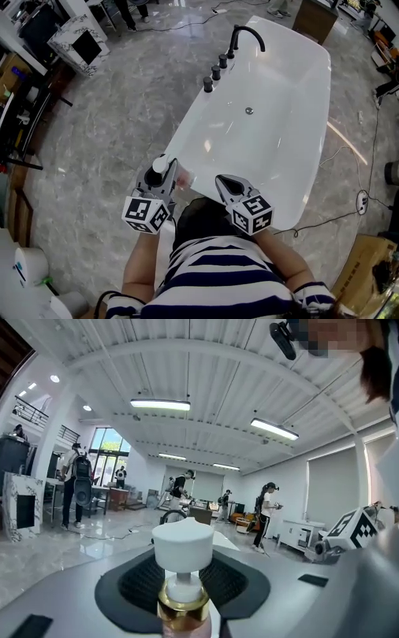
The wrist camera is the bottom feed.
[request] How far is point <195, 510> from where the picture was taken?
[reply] Maybe 2.30 m.
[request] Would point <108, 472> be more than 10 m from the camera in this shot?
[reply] no
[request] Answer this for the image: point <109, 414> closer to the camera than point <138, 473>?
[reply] yes
